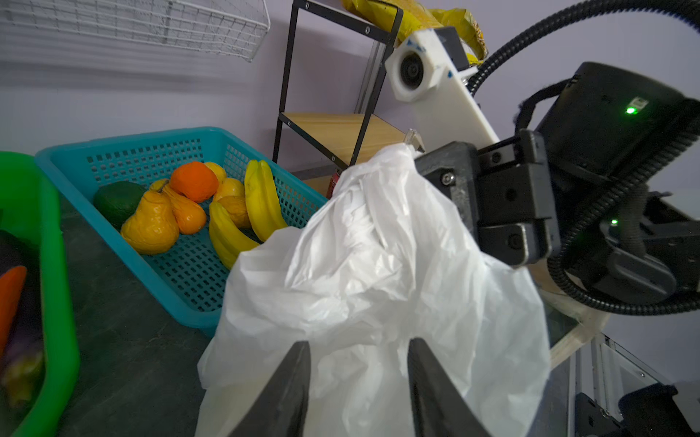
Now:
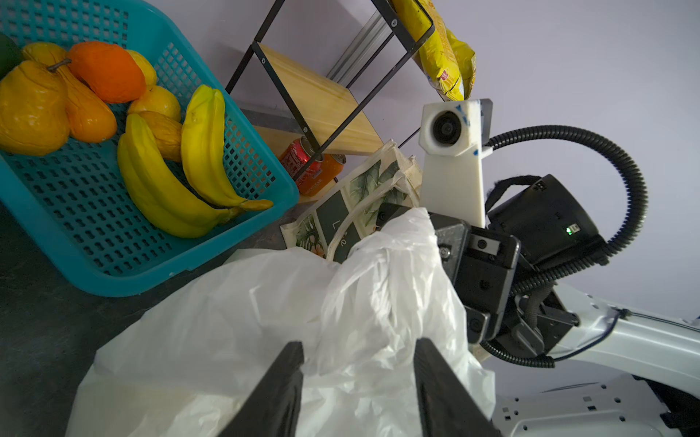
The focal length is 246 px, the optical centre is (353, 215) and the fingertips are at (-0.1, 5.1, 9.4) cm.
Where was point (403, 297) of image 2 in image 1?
[382, 213]
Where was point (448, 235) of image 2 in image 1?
[442, 158]
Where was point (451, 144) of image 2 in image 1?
[421, 80]
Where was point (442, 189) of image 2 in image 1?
[437, 128]
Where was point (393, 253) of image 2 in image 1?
[365, 178]
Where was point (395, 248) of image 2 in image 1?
[364, 173]
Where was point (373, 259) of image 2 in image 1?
[345, 190]
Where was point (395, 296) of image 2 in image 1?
[375, 217]
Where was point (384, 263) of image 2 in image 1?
[358, 190]
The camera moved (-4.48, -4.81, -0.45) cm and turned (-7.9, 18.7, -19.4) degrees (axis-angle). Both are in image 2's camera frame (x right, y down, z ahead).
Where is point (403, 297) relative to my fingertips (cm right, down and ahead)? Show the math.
In image 1: (382, 213)
Lens distortion: small
Without the rotation = (382, 213) rotated by (7.9, -18.7, 19.4) degrees = (307, 175)
Shift in y = 175 − 297 = -122 px
Pixels from centre = 175 − 215 = -40 px
Depth = (focal length × move down − pixels from centre × move ahead) / shift = (246 × (-4.81) − (-40) × (-0.45)) / (-122) = (-1183.26 − 18) / (-122) = -1201.26 / (-122) = 9.8 cm
Right of the camera ≈ 2.0 cm
Down from the camera ≈ 3.1 cm
Offset = (right, down, depth) − fingertips = (2.0, 3.1, 9.8) − (-0.1, 5.1, 9.4) = (2.1, -2.0, 0.4) cm
Is that point where the fingertips would close? maybe
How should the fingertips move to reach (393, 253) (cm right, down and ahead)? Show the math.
In image 1: (365, 178)
Lens distortion: small
Without the rotation = (365, 178) rotated by (7.9, -18.7, 19.4) degrees = (302, 134)
Shift in y = 134 − 253 = -119 px
Pixels from centre = 134 − 215 = -81 px
Depth = (focal length × move down − pixels from centre × move ahead) / shift = (246 × (-4.81) − (-81) × (-0.45)) / (-119) = (-1183.26 − 36.45) / (-119) = -1219.71 / (-119) = 10.2 cm
Right of the camera = (x − centre x) × depth / focal length = (393 − 353) × 10.2 / 246 = 1.7 cm
Down from the camera = (y − centre y) × depth / focal length = (253 − 215) × 10.2 / 246 = 1.6 cm
Offset = (right, down, depth) − fingertips = (1.7, 1.6, 10.2) − (-0.1, 5.1, 9.4) = (1.8, -3.5, 0.8) cm
Is that point where the fingertips would close? no
